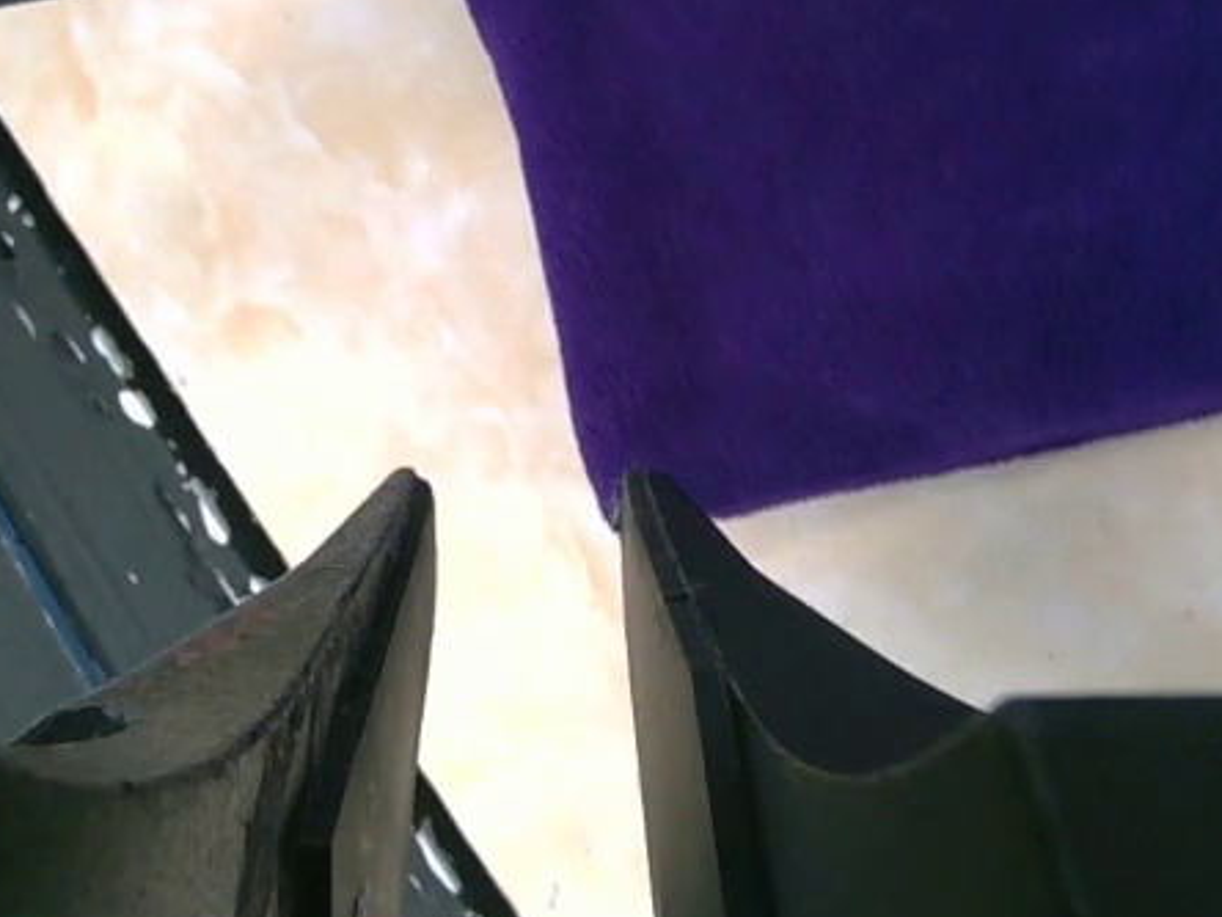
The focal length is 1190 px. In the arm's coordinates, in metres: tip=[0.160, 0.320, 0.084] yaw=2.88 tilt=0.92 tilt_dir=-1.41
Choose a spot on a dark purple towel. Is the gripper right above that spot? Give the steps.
Dark purple towel: at (1102, 15)
Where the gripper would land: (699, 432)
Offset right in the image ≈ 0.061 m
Offset up in the image ≈ 0.064 m
Image right, in the arm's axes = (cos(yaw), sin(yaw)) = (cos(2.88), sin(2.88)) = (-0.966, 0.259)
Image up, in the arm's axes = (-sin(yaw), cos(yaw)) = (-0.259, -0.966)
Move = offset right × image right + offset up × image up = 0.061 × (-0.966, 0.259) + 0.064 × (-0.259, -0.966) = (-0.076, -0.046) m
New position = tip + move = (0.160, 0.320) + (-0.076, -0.046) = (0.084, 0.274) m
Distance to move = √((-0.076)² + (-0.046)²) = 0.089 m
Lined up (within 0.02 m)? 0.089 ≥ 0.02, so no
